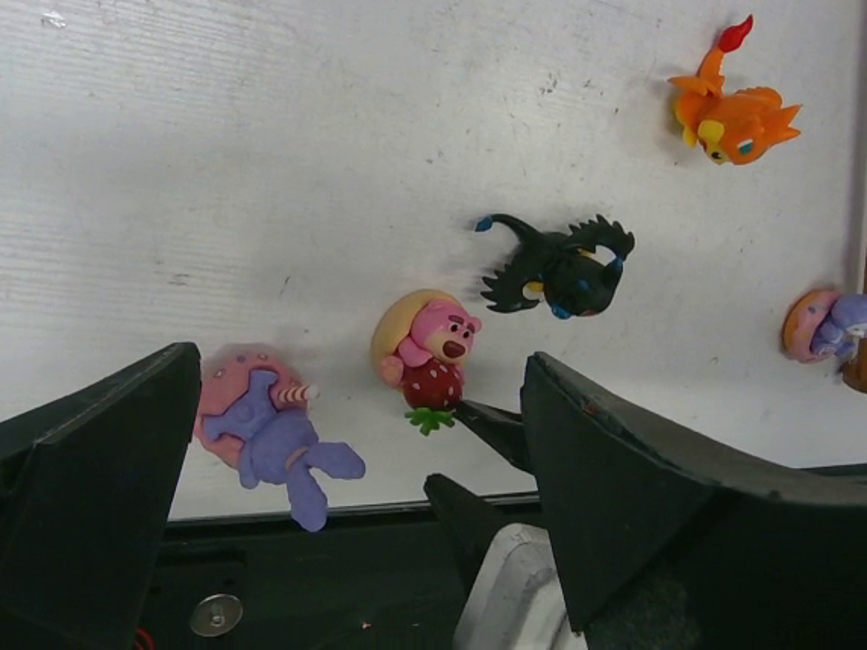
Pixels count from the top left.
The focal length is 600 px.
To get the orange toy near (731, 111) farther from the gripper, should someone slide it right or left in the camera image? right
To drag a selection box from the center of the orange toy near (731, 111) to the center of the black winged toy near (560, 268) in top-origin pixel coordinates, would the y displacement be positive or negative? positive
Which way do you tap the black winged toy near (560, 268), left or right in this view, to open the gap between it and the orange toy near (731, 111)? left
